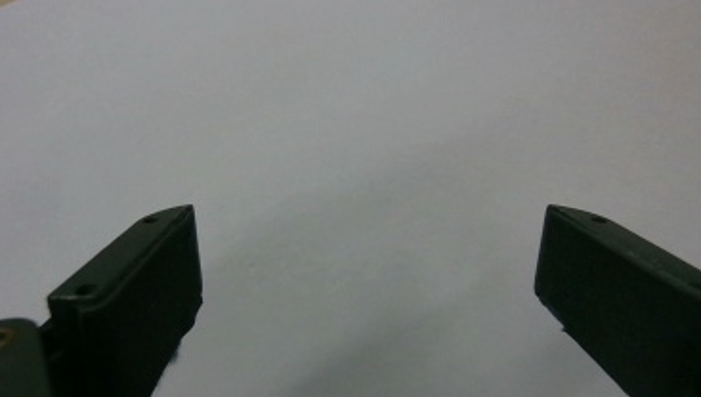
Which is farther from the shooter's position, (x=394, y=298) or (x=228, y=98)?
(x=228, y=98)

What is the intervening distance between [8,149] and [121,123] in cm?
6.8

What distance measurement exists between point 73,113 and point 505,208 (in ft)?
0.772

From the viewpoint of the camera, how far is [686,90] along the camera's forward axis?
6.80 inches

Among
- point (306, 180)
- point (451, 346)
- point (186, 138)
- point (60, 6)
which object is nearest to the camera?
point (451, 346)

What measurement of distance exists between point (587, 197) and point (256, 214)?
12.8 cm

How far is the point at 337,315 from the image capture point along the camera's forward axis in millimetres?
145

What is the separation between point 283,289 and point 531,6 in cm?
18.9

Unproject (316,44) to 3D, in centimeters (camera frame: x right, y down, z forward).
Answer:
(-1.9, -8.5, 22.8)

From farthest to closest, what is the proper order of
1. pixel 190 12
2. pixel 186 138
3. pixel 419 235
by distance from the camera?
pixel 190 12, pixel 186 138, pixel 419 235

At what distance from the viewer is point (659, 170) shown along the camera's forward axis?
0.510 feet

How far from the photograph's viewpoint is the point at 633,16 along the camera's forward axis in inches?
7.89

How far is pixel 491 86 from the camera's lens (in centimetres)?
19.1

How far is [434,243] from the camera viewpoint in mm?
154

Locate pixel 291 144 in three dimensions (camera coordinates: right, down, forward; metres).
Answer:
(-0.028, -0.025, 0.192)

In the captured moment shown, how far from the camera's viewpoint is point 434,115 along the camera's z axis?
187mm

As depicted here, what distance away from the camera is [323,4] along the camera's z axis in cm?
24.7

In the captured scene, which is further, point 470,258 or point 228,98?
point 228,98

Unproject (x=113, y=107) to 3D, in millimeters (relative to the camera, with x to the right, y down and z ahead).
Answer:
(-134, -51, 228)

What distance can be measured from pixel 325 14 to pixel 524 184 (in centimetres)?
15.4

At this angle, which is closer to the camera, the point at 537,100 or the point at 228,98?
the point at 537,100

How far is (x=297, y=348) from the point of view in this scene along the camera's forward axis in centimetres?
14.1

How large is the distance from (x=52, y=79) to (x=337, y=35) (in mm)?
183
